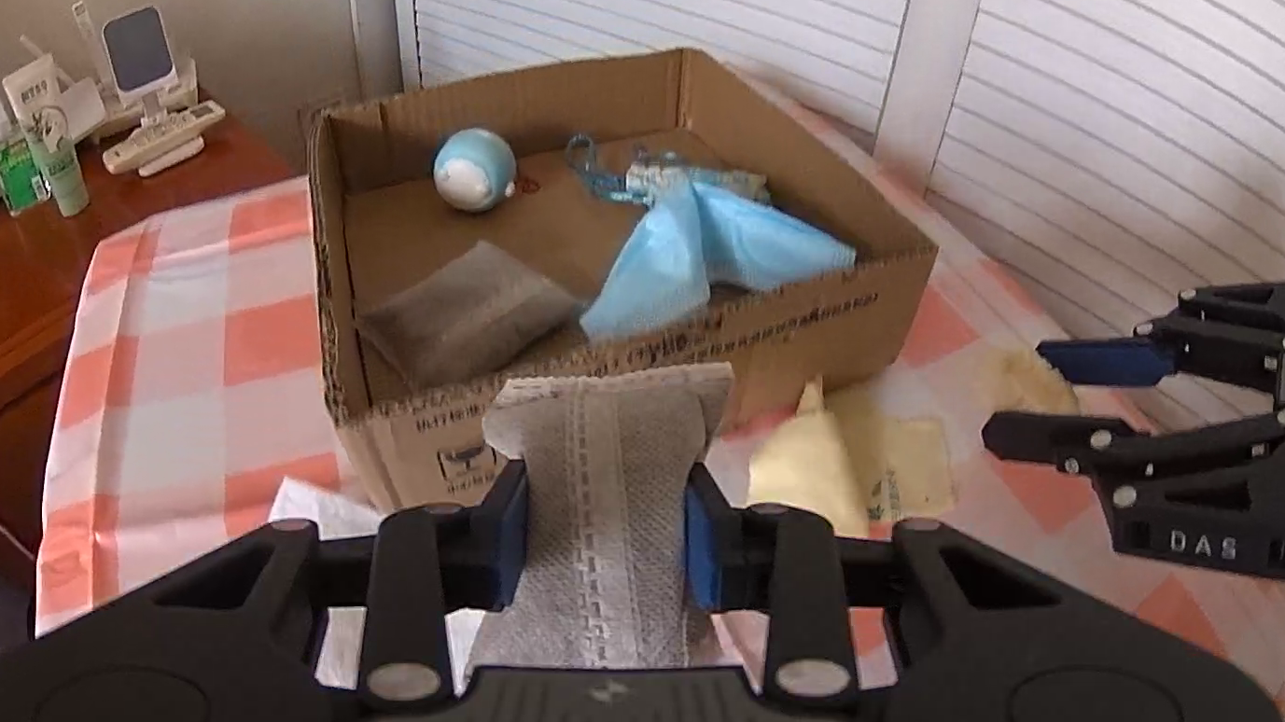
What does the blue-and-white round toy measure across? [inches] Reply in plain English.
The blue-and-white round toy has a width of 1.8 inches.
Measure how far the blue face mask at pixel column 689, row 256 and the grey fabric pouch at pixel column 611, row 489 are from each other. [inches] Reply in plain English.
In the real scene, the blue face mask and the grey fabric pouch are separated by 7.2 inches, point to point.
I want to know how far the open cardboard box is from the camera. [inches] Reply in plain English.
The open cardboard box appears at a camera distance of 10.6 inches.
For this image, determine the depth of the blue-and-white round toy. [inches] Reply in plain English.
The photo places the blue-and-white round toy at a depth of 14.5 inches.
